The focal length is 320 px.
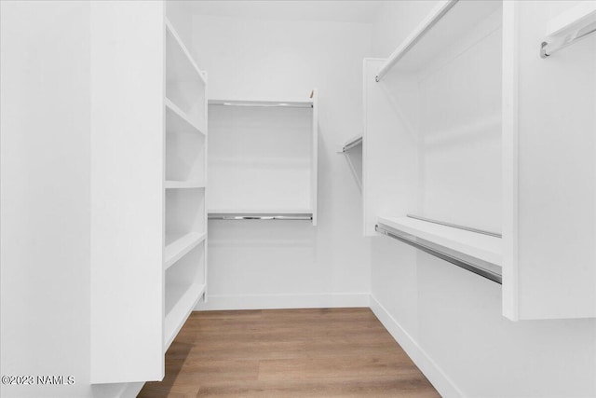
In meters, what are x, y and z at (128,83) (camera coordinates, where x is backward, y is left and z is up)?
(-1.05, 0.55, 0.38)

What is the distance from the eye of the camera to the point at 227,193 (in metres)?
2.38

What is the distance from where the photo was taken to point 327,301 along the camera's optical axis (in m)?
2.44

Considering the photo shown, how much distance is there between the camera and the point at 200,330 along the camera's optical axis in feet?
6.67

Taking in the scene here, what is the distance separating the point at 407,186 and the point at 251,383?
118 cm

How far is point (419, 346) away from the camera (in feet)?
5.34

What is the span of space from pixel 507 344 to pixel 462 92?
35.9 inches

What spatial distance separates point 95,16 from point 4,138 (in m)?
0.54

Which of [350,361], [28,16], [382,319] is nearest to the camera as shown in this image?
[28,16]

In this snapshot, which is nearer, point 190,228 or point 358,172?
point 190,228

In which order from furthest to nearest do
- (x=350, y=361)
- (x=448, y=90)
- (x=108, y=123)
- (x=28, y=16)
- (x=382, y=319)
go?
(x=382, y=319), (x=350, y=361), (x=448, y=90), (x=108, y=123), (x=28, y=16)

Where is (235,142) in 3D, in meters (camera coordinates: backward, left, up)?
(-2.38, 0.46, 0.42)

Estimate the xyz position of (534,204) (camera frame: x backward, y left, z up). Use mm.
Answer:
(-631, -462, -11)

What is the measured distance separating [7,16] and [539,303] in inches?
51.4

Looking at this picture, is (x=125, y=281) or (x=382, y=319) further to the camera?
(x=382, y=319)

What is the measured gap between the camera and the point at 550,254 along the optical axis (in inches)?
24.9

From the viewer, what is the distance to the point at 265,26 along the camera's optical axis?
240 cm

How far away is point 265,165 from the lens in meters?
2.40

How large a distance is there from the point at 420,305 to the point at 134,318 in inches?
51.5

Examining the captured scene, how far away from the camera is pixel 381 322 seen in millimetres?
2158

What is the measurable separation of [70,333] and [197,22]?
2189 mm

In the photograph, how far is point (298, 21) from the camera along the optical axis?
2.41 m
